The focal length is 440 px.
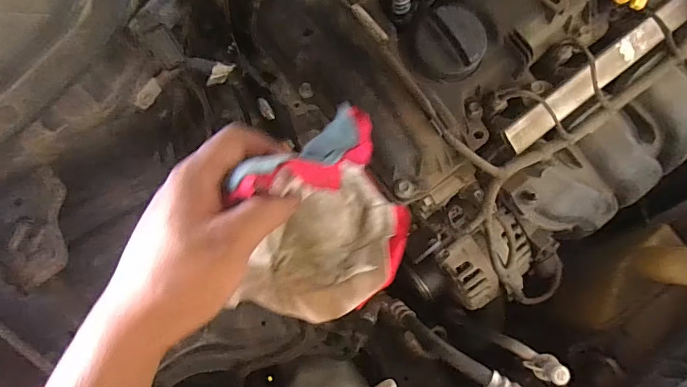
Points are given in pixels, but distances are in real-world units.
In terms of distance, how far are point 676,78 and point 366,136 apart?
37.3 cm

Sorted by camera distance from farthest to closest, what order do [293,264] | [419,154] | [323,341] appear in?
1. [323,341]
2. [419,154]
3. [293,264]

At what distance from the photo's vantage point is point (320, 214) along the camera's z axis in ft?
0.93

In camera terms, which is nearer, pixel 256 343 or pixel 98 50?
pixel 98 50

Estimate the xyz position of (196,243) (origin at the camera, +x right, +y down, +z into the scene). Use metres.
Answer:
(-0.074, 0.025, 0.219)

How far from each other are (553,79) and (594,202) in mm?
135

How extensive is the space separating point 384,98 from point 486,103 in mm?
115

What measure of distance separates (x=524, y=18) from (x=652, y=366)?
0.39m

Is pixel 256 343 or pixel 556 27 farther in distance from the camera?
pixel 256 343

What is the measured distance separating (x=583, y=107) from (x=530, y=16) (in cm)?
10.5

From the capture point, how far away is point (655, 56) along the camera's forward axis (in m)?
0.44

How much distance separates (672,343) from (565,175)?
22.2cm

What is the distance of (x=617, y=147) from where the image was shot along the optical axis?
0.45 metres

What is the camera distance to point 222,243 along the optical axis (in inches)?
8.78

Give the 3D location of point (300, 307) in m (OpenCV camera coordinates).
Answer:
(-0.029, 0.078, 0.298)

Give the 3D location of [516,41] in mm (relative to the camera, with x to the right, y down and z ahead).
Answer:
(158, -139, 399)

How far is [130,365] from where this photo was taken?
0.21 meters

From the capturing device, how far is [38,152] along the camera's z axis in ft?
1.15

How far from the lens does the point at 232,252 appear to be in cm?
22.7

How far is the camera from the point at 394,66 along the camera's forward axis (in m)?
0.38

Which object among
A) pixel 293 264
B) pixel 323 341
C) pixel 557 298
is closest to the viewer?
pixel 293 264

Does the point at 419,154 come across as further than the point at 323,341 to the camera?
No

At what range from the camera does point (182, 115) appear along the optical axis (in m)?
0.50
